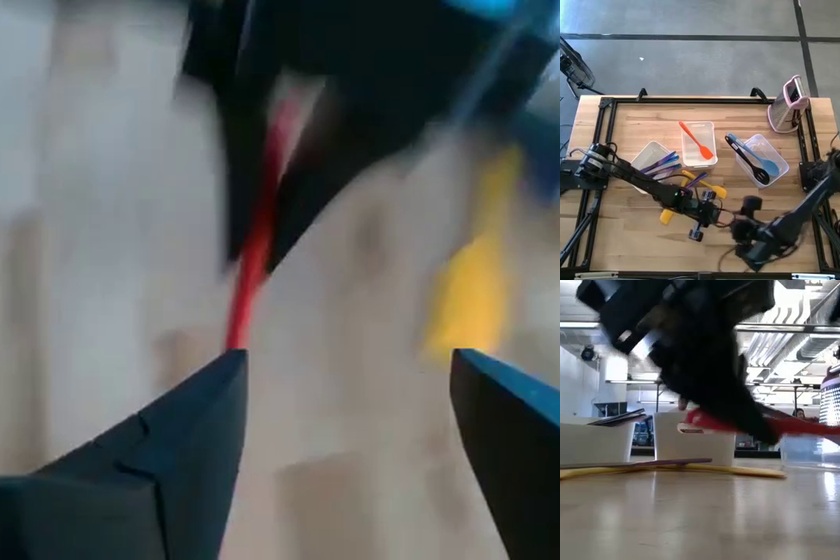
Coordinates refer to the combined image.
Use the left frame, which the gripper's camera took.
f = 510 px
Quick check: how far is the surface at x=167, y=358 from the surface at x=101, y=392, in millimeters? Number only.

28

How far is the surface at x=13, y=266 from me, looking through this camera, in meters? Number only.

0.204

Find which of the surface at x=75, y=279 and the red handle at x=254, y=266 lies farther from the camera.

surface at x=75, y=279

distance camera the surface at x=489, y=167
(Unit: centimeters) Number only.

27.7

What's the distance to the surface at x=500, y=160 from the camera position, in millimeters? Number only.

280

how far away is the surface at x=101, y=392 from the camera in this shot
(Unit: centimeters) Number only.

20.0

